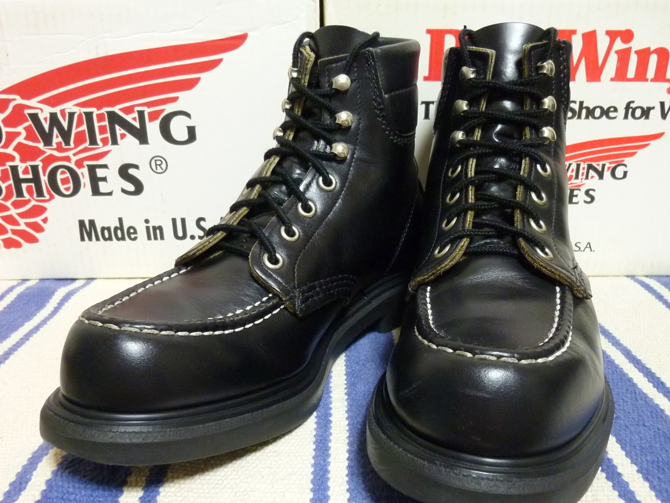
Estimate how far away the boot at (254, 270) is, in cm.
32.0
